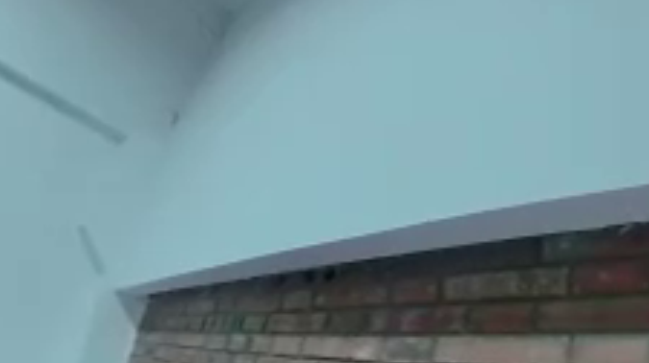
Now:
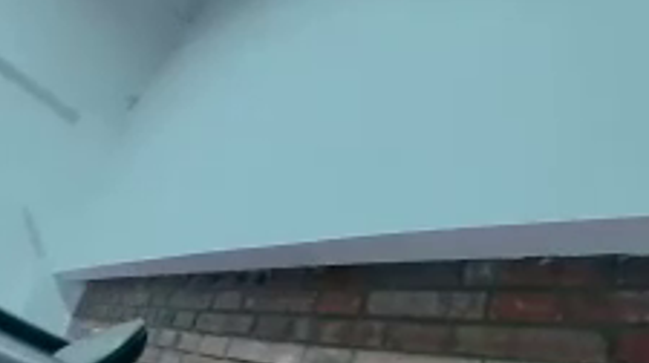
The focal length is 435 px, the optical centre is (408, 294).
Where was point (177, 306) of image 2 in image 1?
[245, 311]
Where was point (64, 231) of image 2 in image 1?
[122, 247]
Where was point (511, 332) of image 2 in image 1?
[598, 304]
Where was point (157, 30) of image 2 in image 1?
[190, 45]
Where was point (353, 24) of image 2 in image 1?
[394, 14]
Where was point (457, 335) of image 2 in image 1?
[542, 312]
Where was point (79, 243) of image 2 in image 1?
[137, 258]
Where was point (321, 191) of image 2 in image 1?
[388, 180]
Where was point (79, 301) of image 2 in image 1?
[143, 315]
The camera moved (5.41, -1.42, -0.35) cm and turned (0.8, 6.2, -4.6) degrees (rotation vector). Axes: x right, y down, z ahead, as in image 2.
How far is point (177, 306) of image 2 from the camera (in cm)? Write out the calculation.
Same point in image 1: (245, 311)
Lens distortion: too large to triangulate
Depth by eye ≈ 113.2 cm
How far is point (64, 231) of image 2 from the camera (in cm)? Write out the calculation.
Same point in image 1: (122, 247)
Lens distortion: too large to triangulate
Depth by eye ≈ 162.8 cm
